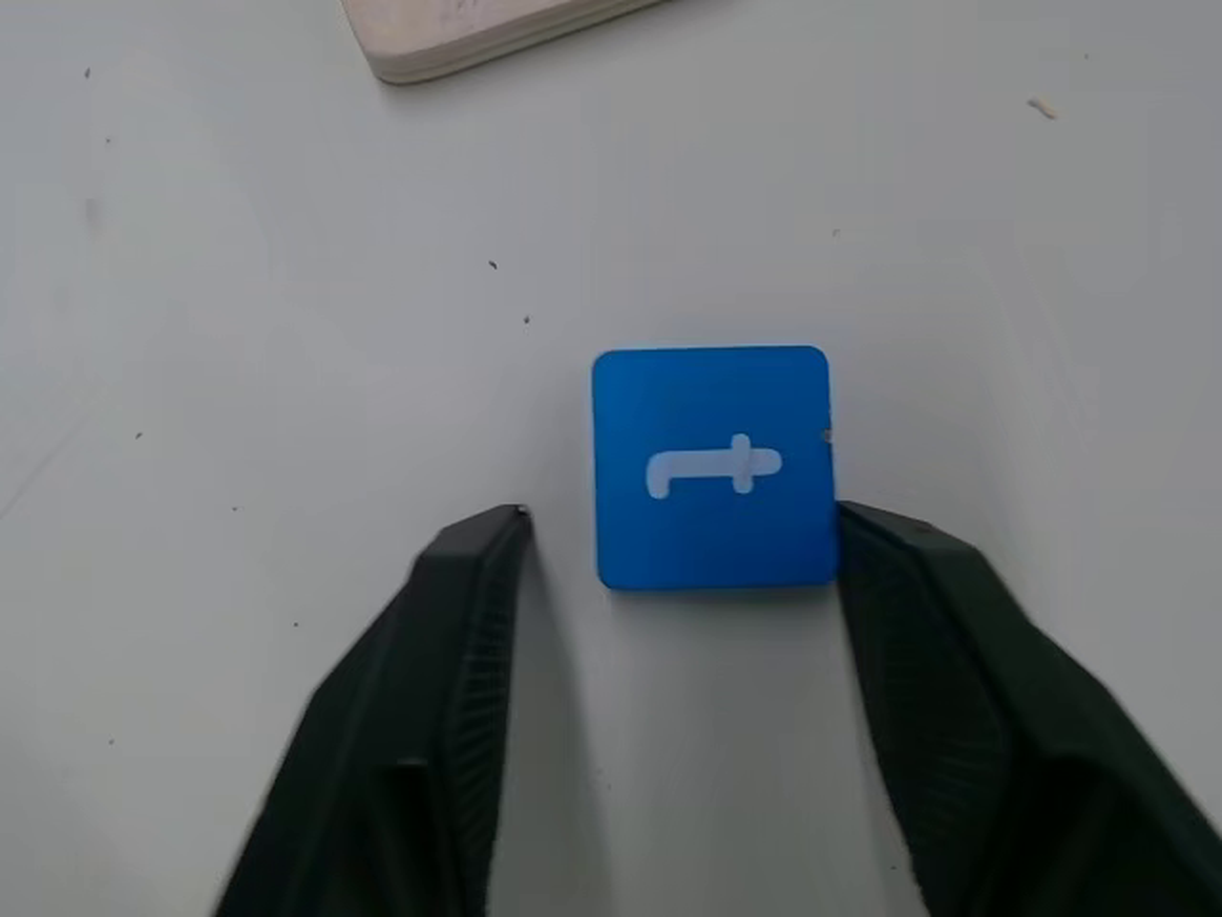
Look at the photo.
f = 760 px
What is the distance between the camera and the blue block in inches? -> 3.7in
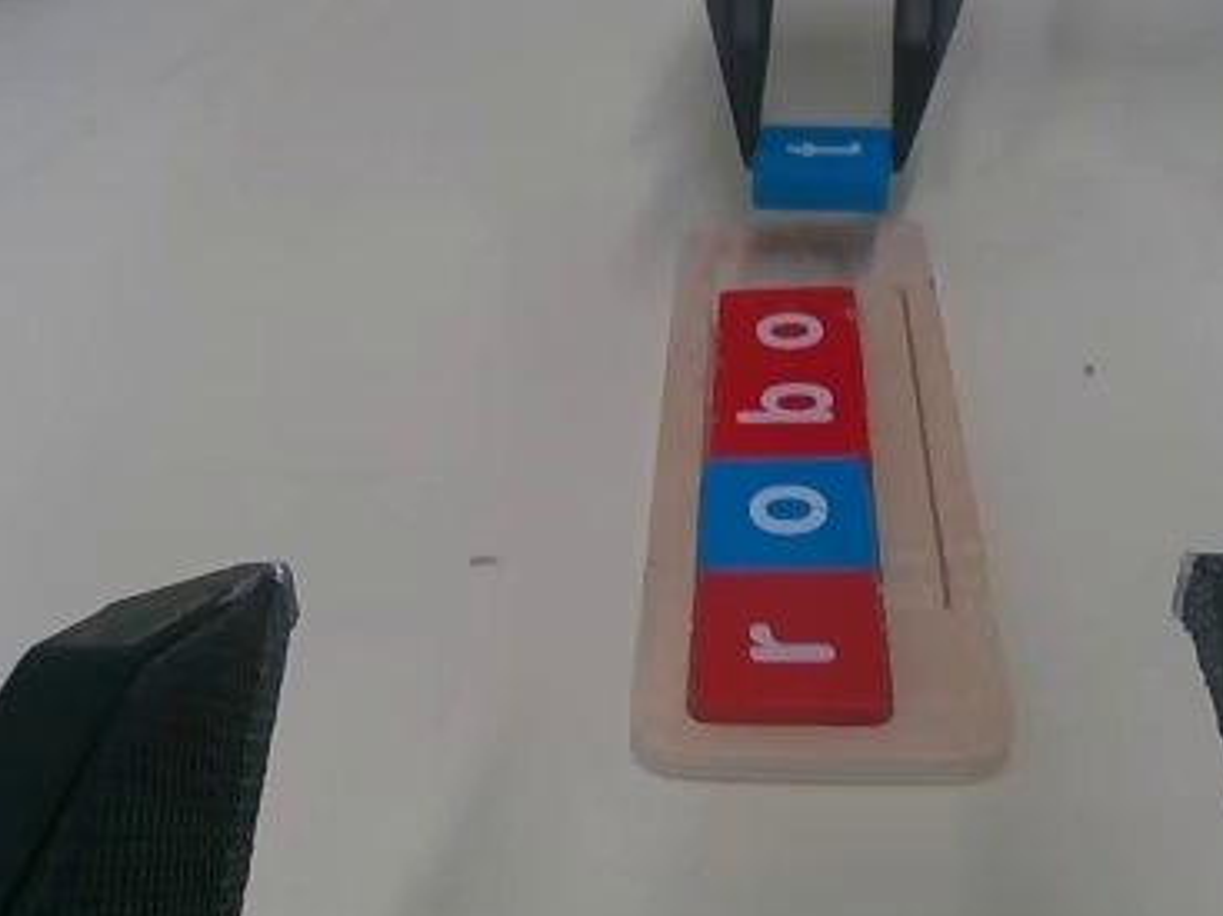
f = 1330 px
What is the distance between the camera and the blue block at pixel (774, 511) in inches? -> 9.7in
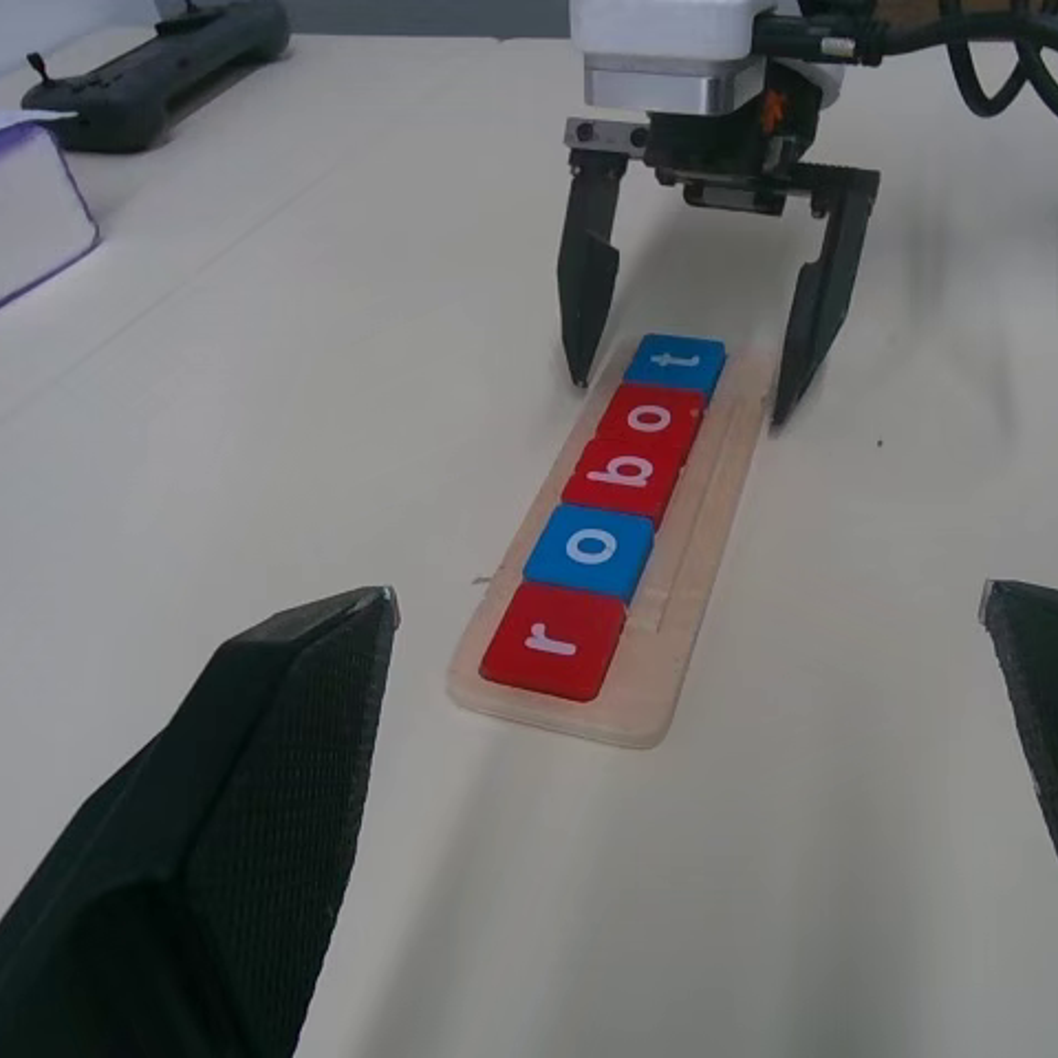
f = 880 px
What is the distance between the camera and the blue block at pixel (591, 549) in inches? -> 9.8in
